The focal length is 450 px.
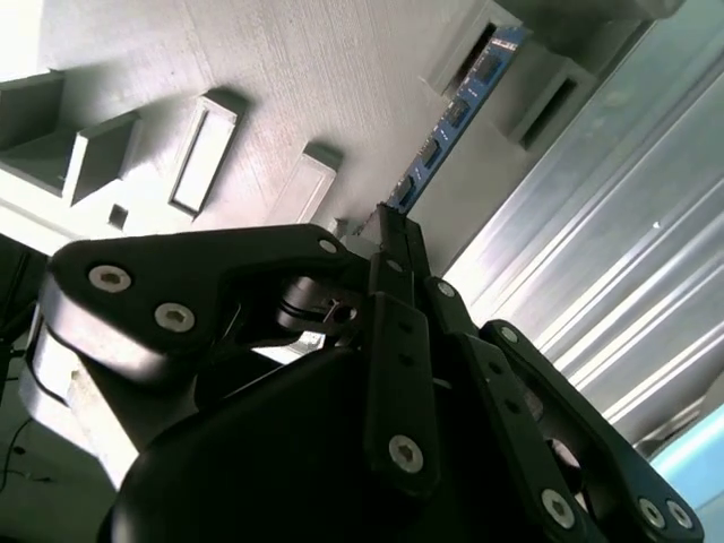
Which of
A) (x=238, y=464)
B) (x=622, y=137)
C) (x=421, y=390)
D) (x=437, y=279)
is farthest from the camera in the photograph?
(x=622, y=137)

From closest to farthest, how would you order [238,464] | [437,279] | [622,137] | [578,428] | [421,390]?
[238,464] < [421,390] < [578,428] < [437,279] < [622,137]

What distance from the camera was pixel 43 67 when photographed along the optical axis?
189 millimetres

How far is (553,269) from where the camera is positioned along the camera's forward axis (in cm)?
23.8

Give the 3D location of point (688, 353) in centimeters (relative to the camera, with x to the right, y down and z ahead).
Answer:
(19.4, 5.1, 26.3)

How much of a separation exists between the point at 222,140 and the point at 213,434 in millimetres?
156

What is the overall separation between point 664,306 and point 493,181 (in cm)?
12.9

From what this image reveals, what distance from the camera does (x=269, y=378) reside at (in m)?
0.078

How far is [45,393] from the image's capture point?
0.264 feet

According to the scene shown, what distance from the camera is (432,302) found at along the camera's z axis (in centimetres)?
12.2

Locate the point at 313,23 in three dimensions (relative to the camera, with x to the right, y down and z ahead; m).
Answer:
(-0.019, -0.097, 0.176)

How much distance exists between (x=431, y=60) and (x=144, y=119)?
12.8cm

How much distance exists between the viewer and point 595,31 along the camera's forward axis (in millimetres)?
179

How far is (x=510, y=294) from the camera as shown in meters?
0.246

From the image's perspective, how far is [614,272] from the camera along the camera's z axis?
23.7 cm

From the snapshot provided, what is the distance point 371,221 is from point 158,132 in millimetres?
113

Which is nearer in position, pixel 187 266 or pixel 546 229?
pixel 187 266

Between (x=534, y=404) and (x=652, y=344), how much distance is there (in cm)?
19.6

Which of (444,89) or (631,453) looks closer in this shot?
(631,453)

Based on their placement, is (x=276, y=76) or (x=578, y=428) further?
(x=276, y=76)

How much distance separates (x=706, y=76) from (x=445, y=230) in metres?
0.127

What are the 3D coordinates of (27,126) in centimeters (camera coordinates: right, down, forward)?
(-13.7, -5.9, 18.3)

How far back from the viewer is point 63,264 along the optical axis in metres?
0.072
